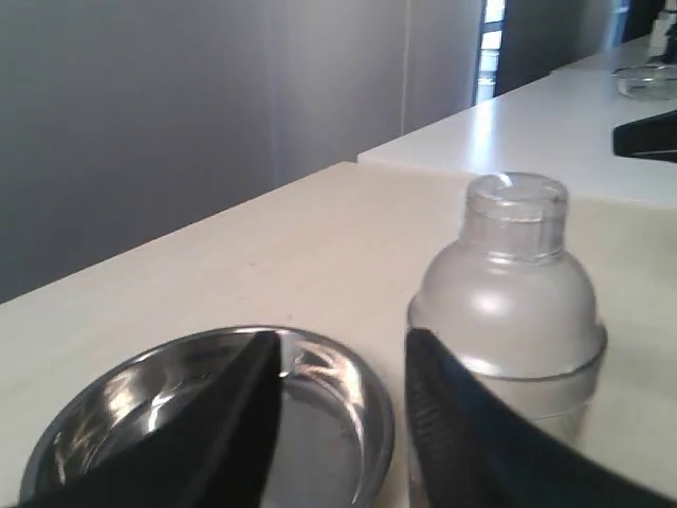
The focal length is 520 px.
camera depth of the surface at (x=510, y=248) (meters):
0.208
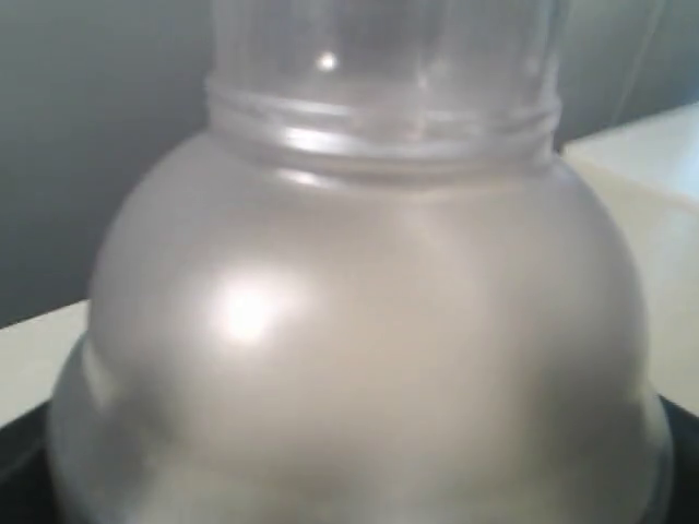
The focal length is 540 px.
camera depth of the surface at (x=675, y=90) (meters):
1.630
